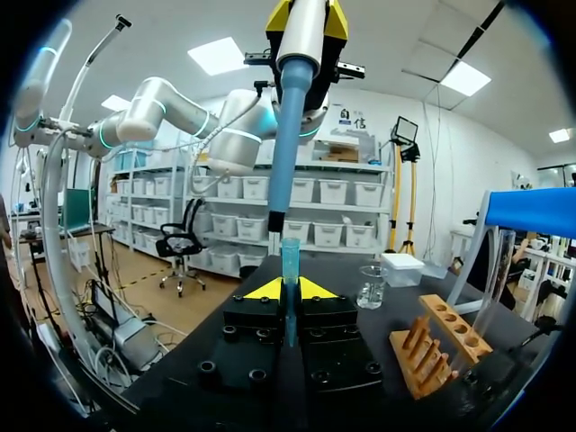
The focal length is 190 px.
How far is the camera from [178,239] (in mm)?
1654

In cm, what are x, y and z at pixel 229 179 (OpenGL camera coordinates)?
(-66.3, 33.3, -195.4)

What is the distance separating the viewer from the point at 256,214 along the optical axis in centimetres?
228.2

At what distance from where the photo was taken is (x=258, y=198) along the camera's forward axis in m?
1.94

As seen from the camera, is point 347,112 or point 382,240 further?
point 347,112

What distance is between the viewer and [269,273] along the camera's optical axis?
55.2 centimetres

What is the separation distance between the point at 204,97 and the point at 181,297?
298.0 centimetres

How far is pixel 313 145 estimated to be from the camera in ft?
6.02

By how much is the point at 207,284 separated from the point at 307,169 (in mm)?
1746

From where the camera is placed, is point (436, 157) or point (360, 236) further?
point (436, 157)

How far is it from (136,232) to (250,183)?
223.4 centimetres

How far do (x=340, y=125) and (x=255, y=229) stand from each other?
5.523ft

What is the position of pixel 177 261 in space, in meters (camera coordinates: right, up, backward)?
(-1.548, -0.693, -2.186)

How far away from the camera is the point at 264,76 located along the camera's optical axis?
2.13 m

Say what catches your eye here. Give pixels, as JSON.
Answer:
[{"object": "beaker", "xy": [372, 286]}]

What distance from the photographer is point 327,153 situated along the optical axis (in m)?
2.14

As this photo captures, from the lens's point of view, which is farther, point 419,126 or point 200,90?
point 200,90

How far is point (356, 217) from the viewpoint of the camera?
2.15 meters
